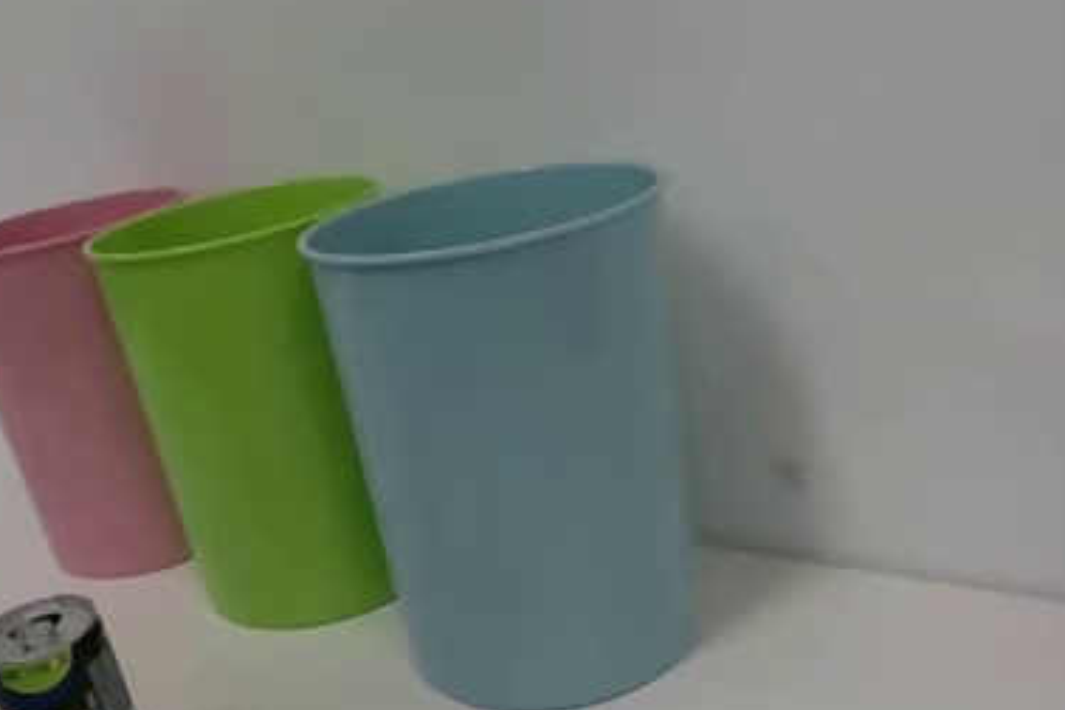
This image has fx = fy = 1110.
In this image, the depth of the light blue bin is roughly 45cm.
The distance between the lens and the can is 46cm.
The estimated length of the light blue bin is 27cm.
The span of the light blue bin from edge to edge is 14cm.
